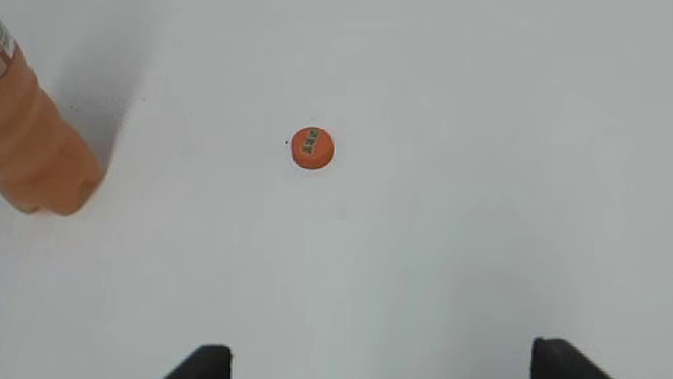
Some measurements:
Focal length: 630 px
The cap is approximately 3 centimeters in width.
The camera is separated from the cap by 44 centimeters.
